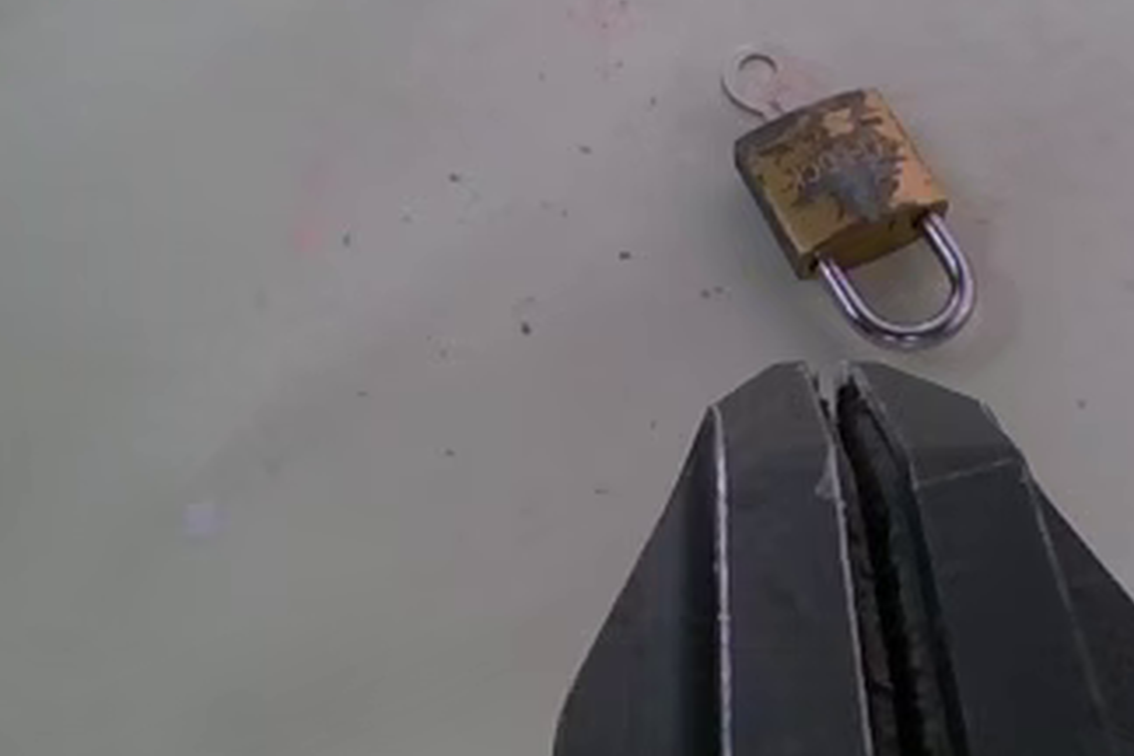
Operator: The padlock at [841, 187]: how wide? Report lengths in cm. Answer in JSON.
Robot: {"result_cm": 2.3}
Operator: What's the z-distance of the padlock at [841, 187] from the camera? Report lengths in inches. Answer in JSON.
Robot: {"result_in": 7.8}
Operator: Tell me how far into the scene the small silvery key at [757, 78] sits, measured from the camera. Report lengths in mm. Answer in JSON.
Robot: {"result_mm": 223}
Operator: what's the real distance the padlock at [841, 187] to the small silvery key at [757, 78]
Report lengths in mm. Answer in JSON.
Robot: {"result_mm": 34}
